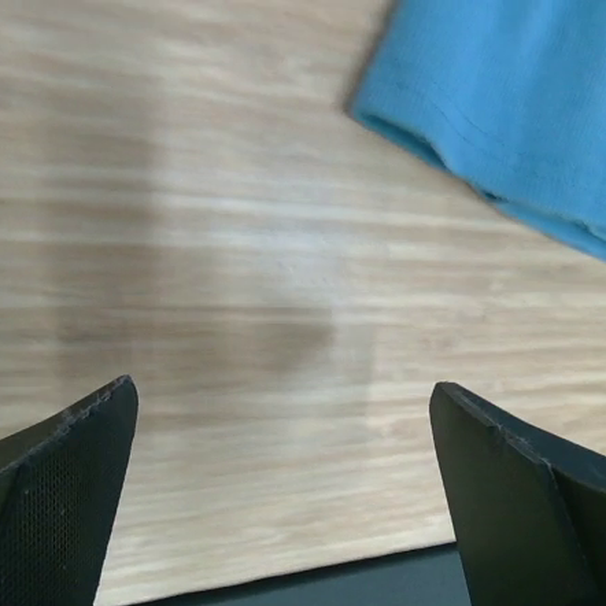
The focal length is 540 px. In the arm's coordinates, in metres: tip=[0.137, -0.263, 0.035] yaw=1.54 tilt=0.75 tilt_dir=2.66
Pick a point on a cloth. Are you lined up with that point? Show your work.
Cloth: at (580, 110)
Spot straight below the gripper: (257, 372)
Offset right in the image ~ 0.119 m
Offset up in the image ~ 0.088 m
Image right, in the arm's axes = (cos(yaw), sin(yaw)) = (cos(1.54), sin(1.54)) = (0.031, 1.000)
Image up, in the arm's axes = (-sin(yaw), cos(yaw)) = (-1.000, 0.031)
Move = offset right * image right + offset up * image up = 0.119 * (0.031, 1.000) + 0.088 * (-1.000, 0.031) = (-0.084, 0.122) m
Target = tip + move = (0.137, -0.263) + (-0.084, 0.122) = (0.053, -0.141) m
Distance to move = sqrt((-0.084)**2 + 0.122**2) = 0.148 m
Lined up (within 0.02 m)? 0.148 >= 0.02, so no
